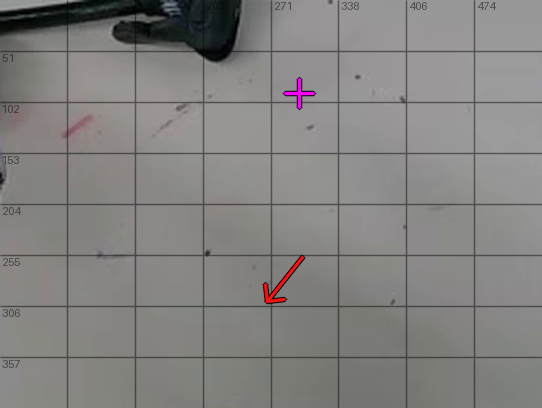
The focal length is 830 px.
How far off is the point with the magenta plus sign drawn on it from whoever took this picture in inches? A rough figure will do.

About 10 in.

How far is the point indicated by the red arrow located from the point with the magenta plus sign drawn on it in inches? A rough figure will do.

About 3 in.

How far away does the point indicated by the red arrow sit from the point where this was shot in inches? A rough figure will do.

About 8 in.

